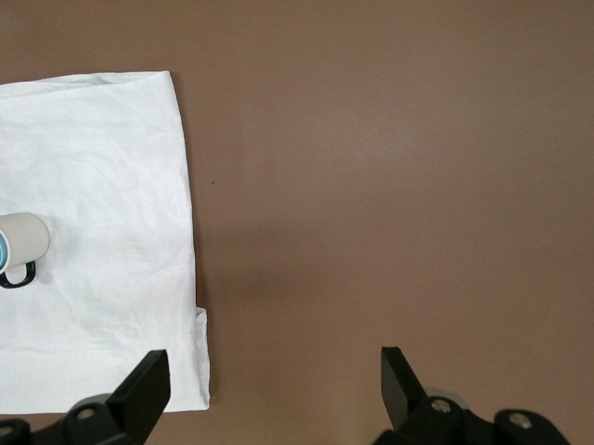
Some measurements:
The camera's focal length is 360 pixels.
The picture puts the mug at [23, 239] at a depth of 580 mm.
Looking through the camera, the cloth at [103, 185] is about 623 mm away.
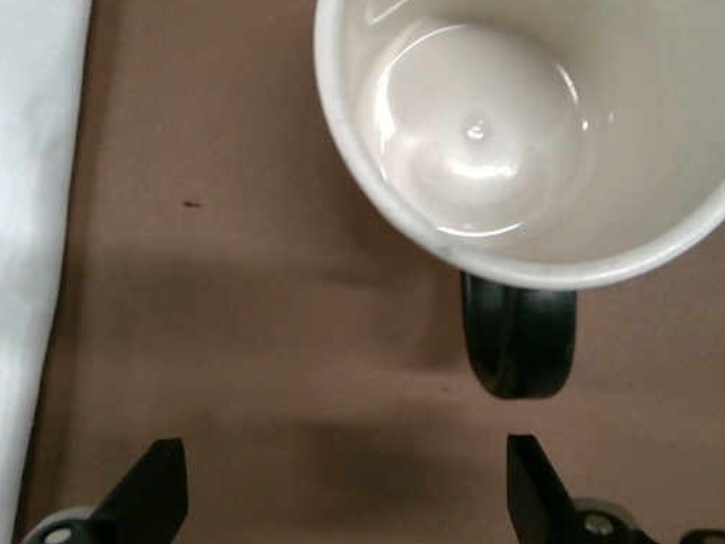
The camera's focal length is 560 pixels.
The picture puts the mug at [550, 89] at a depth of 180 mm.
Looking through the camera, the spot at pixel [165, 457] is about 141 mm away.
